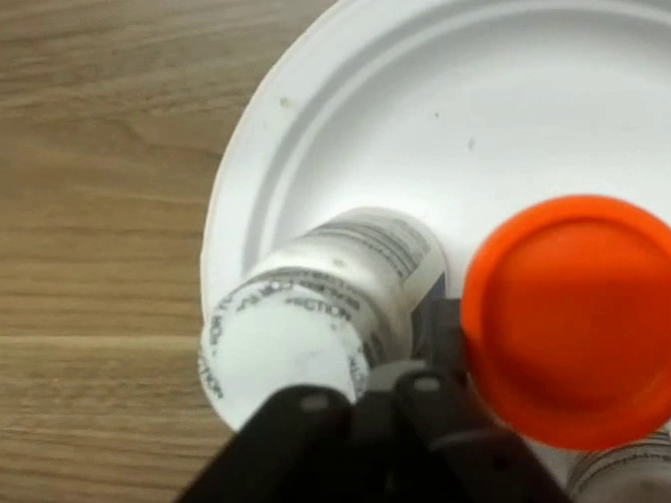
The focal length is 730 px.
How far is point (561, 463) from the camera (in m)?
0.216
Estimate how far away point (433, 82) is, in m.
0.219
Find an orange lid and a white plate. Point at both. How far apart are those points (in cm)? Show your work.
Orange lid: pixel (587, 323), depth ≈ 14.7 cm
White plate: pixel (574, 57), depth ≈ 20.9 cm
Gap in the image plane ≈ 7.0 cm
Depth gap = 20.9 - 14.7 = 6.2 cm
Total distance = sqrt(gap in the image plane^2 + depth gap^2) = sqrt(7.0^2 + 6.2^2) = 9.4 cm
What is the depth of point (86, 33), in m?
0.243
